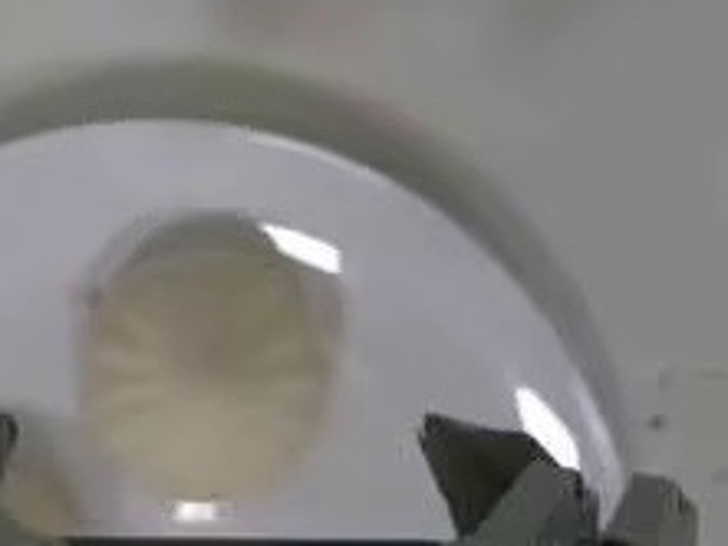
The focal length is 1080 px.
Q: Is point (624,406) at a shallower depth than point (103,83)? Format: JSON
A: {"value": false}
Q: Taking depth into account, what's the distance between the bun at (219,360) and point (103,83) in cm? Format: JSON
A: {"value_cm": 9}
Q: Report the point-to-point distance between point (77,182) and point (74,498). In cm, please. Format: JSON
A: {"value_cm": 10}
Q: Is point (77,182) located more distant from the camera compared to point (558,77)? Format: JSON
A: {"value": false}
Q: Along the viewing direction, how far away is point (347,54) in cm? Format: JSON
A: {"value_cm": 35}
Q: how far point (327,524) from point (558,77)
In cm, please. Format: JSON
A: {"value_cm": 16}
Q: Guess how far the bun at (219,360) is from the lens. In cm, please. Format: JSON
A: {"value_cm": 34}
